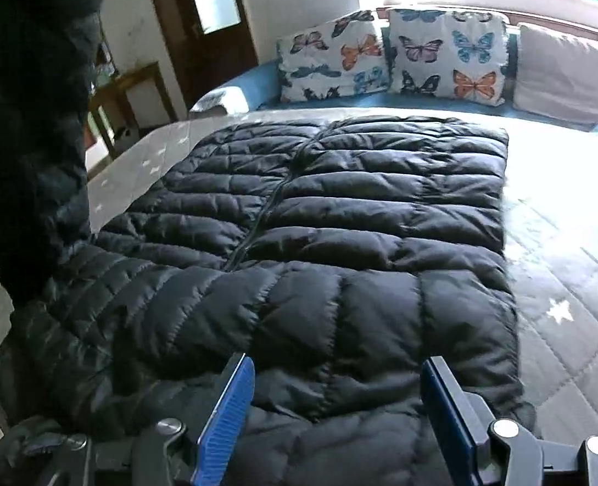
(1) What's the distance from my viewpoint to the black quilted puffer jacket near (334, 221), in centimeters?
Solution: about 26.1 cm
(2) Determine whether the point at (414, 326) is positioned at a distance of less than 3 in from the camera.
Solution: no
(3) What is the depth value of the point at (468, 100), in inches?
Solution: about 47.6 in
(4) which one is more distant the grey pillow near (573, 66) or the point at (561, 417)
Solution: the grey pillow near (573, 66)
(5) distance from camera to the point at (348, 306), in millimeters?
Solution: about 164 mm
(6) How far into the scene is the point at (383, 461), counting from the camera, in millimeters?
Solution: about 105 mm
